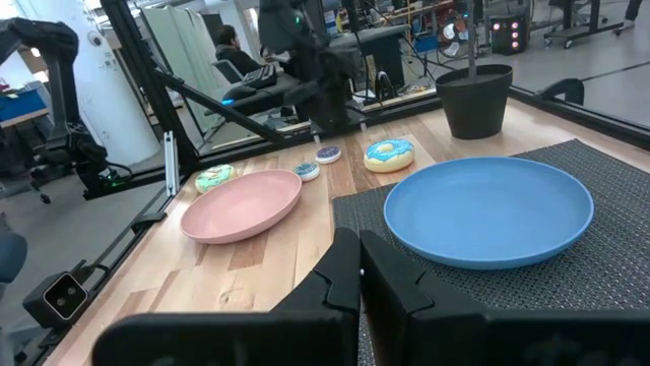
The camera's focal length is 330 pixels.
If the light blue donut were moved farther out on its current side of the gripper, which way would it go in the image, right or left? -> right
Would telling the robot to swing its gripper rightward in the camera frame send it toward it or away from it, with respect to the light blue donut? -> toward it
